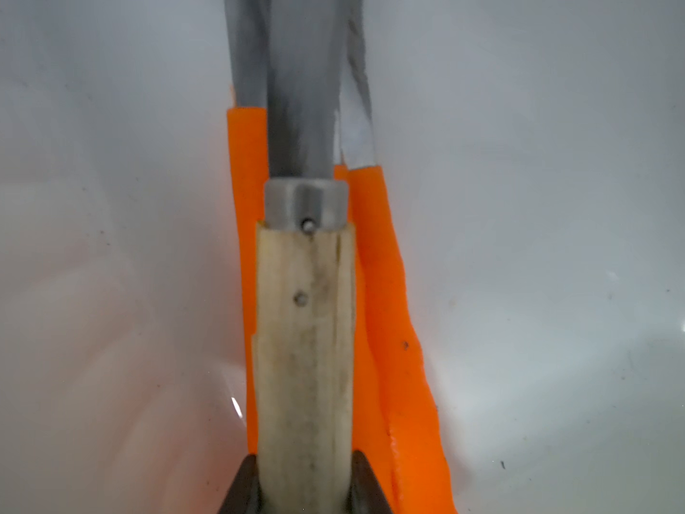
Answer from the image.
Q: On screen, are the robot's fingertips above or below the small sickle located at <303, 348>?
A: below
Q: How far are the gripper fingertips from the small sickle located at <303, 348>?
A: 52 mm
